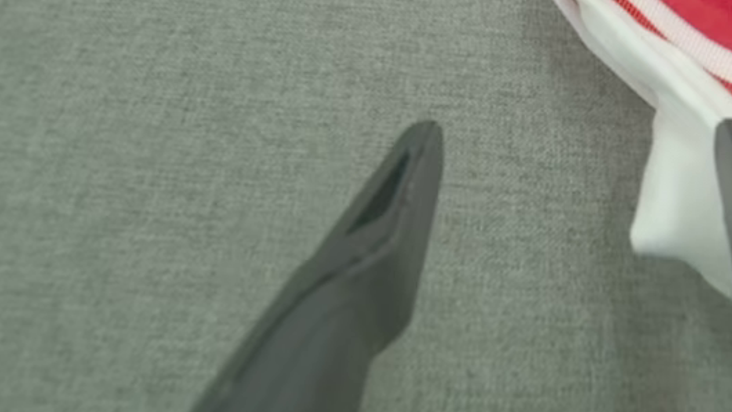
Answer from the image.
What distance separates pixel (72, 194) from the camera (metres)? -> Maybe 0.157 m.
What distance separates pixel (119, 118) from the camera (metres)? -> Maybe 0.165 m.
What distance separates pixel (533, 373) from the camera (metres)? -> Maybe 0.128 m.
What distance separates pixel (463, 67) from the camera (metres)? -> Maybe 0.161 m.
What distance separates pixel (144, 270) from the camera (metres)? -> Maybe 0.148 m.
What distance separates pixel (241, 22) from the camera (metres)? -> Maybe 0.175 m.
